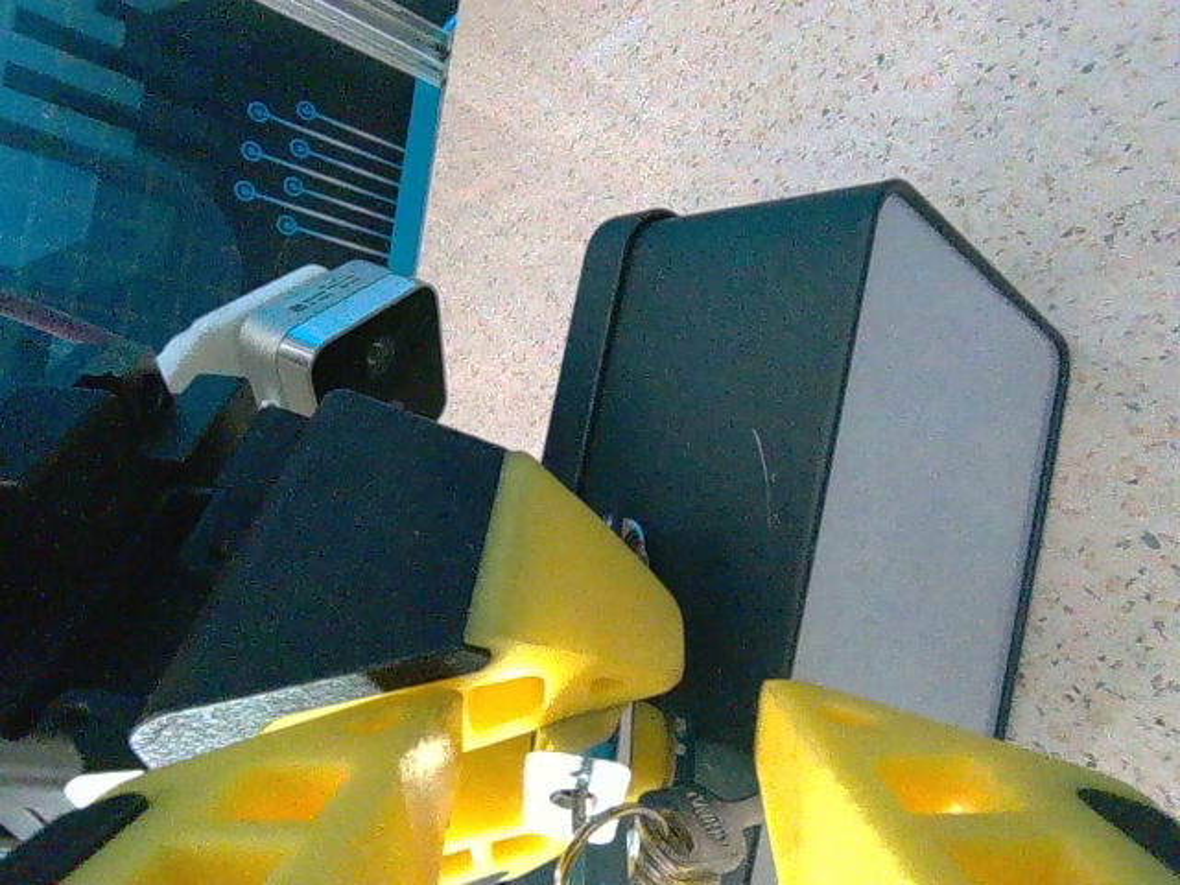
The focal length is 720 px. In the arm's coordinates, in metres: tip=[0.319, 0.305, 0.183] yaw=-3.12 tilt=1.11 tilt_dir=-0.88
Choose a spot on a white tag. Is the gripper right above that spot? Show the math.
White tag: pixel (561, 793)
Spot straight below the gripper: (1098, 696)
Offset right in the image: about -0.021 m
Offset up in the image: about -0.012 m
Image right, in the arm's axes = (cos(yaw), sin(yaw)) = (cos(-3.12), sin(-3.12)) = (-1.000, -0.022)
Image up, in the arm's axes = (-sin(yaw), cos(yaw)) = (0.022, -1.000)
Move = offset right * image right + offset up * image up = -0.021 * (-1.000, -0.022) + (-0.012) * (0.022, -1.000) = (0.021, 0.012) m
Target = tip + move = (0.319, 0.305) + (0.021, 0.012) = (0.340, 0.317) m
Length of the move = sqrt(0.021^2 + 0.012^2) = 0.024 m
Lined up (within 0.02 m)? 0.024 >= 0.02, so no
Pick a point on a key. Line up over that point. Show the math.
Key: pixel (697, 839)
Spot straight below the gripper: (1098, 696)
Offset right in the image: about -0.007 m
Offset up in the image: about -0.018 m
Image right, in the arm's axes = (cos(yaw), sin(yaw)) = (cos(-3.12), sin(-3.12)) = (-1.000, -0.022)
Image up, in the arm's axes = (-sin(yaw), cos(yaw)) = (0.022, -1.000)
Move = offset right * image right + offset up * image up = -0.007 * (-1.000, -0.022) + (-0.018) * (0.022, -1.000) = (0.007, 0.018) m
Target = tip + move = (0.319, 0.305) + (0.007, 0.018) = (0.326, 0.323) m
Length of the move = sqrt(0.007^2 + 0.018^2) = 0.019 m
Lined up before the move (within 0.02 m)? 0.019 < 0.02, so yes
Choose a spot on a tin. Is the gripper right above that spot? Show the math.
Tin: pixel (812, 424)
Spot straight below the gripper: (1098, 696)
Offset right in the image: about 0.007 m, ignoring height (the point only appears left of the landing spot because of the viewpoint)
Offset up in the image: about 0.048 m
Image right, in the arm's axes = (cos(yaw), sin(yaw)) = (cos(-3.12), sin(-3.12)) = (-1.000, -0.022)
Image up, in the arm's axes = (-sin(yaw), cos(yaw)) = (0.022, -1.000)
Move = offset right * image right + offset up * image up = 0.007 * (-1.000, -0.022) + 0.048 * (0.022, -1.000) = (-0.006, -0.048) m
Target = tip + move = (0.319, 0.305) + (-0.006, -0.048) = (0.313, 0.257) m
Length of the move = sqrt((-0.006)^2 + (-0.048)^2) = 0.048 m
Lined up (within 0.02 m)? 0.048 >= 0.02, so no
